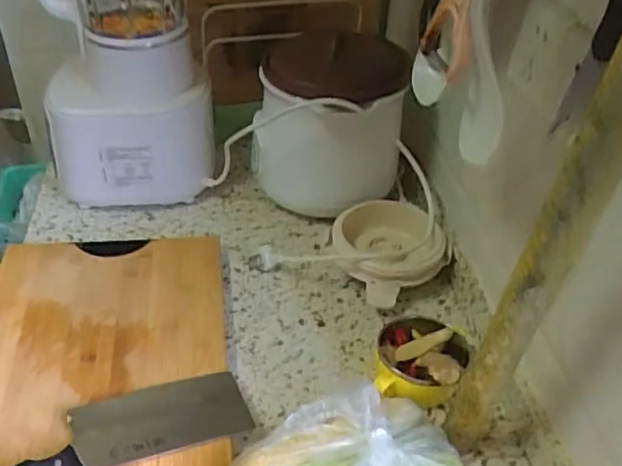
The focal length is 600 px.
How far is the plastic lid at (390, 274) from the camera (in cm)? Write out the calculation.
Opposite edges: (344, 272), (426, 213)
Physical size: about 13.2 cm
Size in the image = sqrt((426 - 344)^2 + (272 - 213)^2) = 101 px
Depth = focal length * physical size / size in the image = 600 * 13.2 / 101 = 78.4 cm
